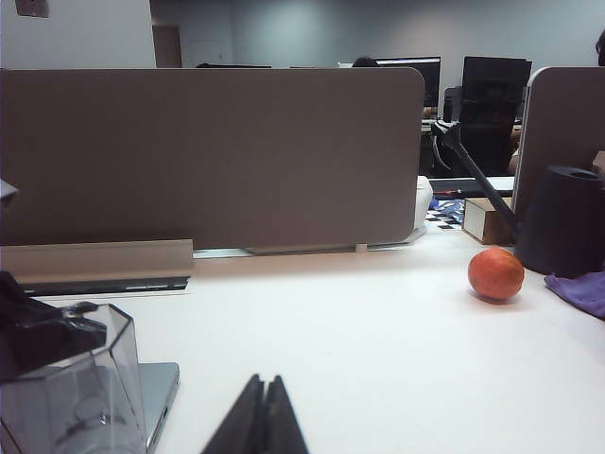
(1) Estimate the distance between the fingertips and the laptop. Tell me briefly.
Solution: Estimated at 0.384 meters.
